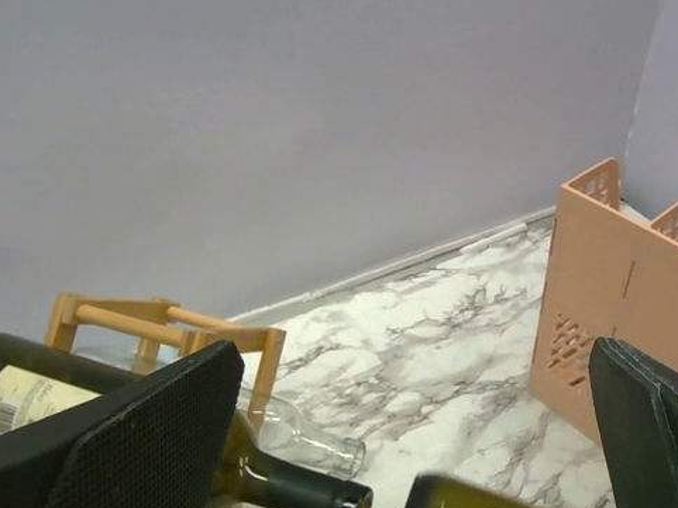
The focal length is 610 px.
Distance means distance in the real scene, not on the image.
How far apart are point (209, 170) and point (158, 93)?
0.321ft

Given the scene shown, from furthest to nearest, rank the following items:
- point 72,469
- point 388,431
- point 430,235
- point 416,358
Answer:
1. point 430,235
2. point 416,358
3. point 388,431
4. point 72,469

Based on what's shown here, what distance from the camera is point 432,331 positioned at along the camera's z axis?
2.472ft

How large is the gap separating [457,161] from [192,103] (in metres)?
0.352

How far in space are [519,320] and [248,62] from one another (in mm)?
434

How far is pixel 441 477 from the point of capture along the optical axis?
289 millimetres

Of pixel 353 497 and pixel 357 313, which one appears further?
pixel 357 313

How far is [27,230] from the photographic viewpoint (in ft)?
2.141

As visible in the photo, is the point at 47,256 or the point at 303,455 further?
the point at 47,256

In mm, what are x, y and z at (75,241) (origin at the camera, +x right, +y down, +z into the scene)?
(-264, -12, 677)

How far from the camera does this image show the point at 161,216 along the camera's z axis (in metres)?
0.698

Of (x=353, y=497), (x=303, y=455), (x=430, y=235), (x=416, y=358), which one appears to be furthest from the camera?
(x=430, y=235)

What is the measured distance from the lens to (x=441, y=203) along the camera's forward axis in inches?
33.54

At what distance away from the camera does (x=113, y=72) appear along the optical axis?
0.599 metres

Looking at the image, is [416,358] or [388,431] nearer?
[388,431]

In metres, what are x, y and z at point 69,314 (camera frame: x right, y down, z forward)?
(-0.197, 0.046, 0.491)

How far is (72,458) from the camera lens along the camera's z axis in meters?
0.086

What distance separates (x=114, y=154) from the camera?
642 millimetres

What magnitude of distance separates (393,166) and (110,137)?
0.324m

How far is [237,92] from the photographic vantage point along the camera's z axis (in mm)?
651

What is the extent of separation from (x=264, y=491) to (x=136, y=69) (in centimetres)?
41.7

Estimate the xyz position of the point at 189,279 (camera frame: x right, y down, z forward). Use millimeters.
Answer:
(-171, 31, 759)

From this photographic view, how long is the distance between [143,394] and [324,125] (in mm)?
626
